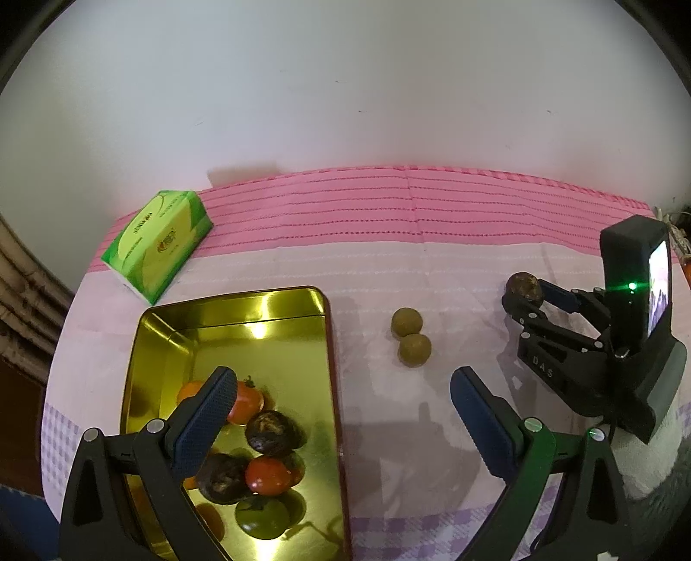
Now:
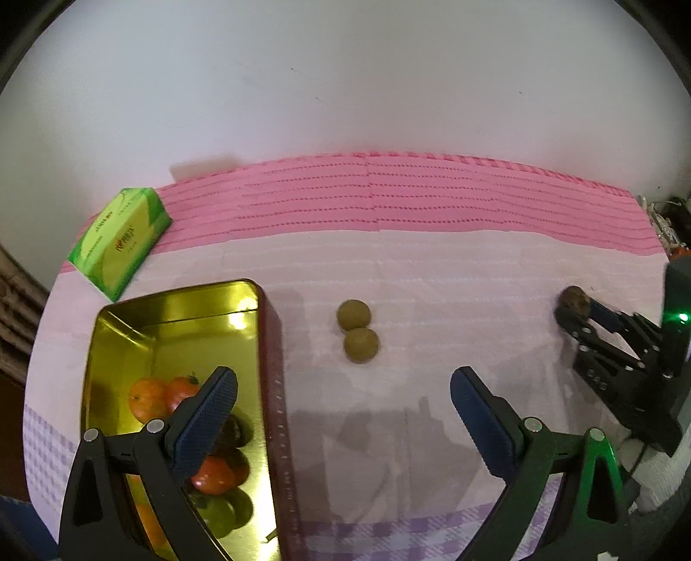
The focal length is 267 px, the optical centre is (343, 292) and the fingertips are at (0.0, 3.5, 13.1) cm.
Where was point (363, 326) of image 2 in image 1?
[417, 332]
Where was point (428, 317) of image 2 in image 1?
[472, 325]
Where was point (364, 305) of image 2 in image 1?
[416, 312]
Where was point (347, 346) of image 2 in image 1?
[403, 351]
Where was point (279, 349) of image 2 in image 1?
[338, 353]
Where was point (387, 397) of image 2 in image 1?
[439, 398]
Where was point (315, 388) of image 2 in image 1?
[372, 391]
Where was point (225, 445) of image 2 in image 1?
[284, 447]
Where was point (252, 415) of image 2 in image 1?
[312, 417]
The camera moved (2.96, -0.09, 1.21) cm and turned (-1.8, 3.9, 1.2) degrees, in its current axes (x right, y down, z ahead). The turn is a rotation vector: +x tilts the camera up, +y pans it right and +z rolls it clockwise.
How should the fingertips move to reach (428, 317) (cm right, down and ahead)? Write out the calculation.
Same point in image 1: (472, 325)
Lens distortion: too large to triangulate
Estimated depth ≈ 20.1 cm
Right of the camera ≈ 6.6 cm
Down from the camera ≈ 2.0 cm
From the fingertips = (right, down, depth) - fingertips = (6.6, 2.0, 20.1) - (0.0, 3.5, 13.1) = (6.6, -1.5, 7.0) cm
If I closed now, would that point be between the fingertips? no
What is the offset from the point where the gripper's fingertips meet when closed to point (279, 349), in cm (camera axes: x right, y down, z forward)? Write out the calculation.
Same point in image 1: (338, 353)
Lens distortion: small
Corrected for the turn = (338, 353) rotated by (1.8, -3.9, -1.2) degrees = (321, 345)
Disparity in x = 321 - 279 = 42 px
Pixels from centre = 321 - 343 = -22 px
Depth = (focal length * move right - pixels from centre * move ahead) / disparity = (267 * 2.96 - (-22) * 1.21) / 42 = (790.32 - (-26.62)) / 42 = 816.94 / 42 = 19.5 cm
Right of the camera ≈ -4.9 cm
Down from the camera ≈ 4.3 cm
From the fingertips = (right, down, depth) - fingertips = (-4.9, 4.3, 19.5) - (0.0, 3.5, 13.1) = (-4.9, 0.8, 6.4) cm
If I closed now, would that point be between the fingertips? no
